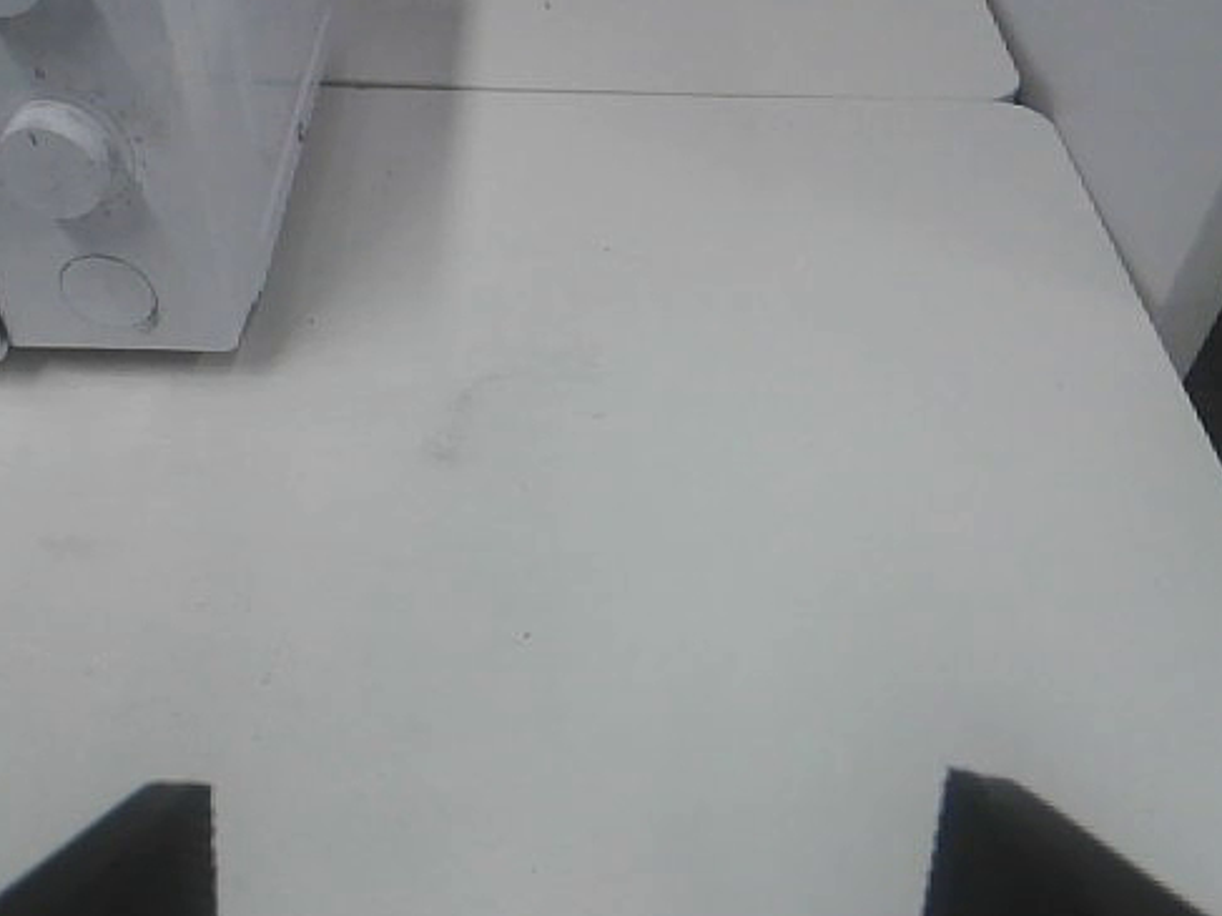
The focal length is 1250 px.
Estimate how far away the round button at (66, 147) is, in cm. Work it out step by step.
Real size ≈ 4.0 cm
Endpoints: (35, 210), (85, 111)
Size in the image = sqrt((85 - 35)^2 + (210 - 111)^2) = 111 px
Depth = focal length * real size / size in the image = 1250 * 4.0 / 111 = 45.0 cm
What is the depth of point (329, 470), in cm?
50.0
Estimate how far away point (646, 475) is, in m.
0.50
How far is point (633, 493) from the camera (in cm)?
49.6
